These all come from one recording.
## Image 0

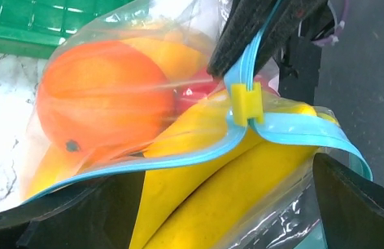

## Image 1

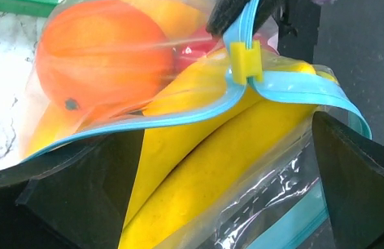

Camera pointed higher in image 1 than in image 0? no
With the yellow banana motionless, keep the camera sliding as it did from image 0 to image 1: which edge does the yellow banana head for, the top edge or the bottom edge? the top edge
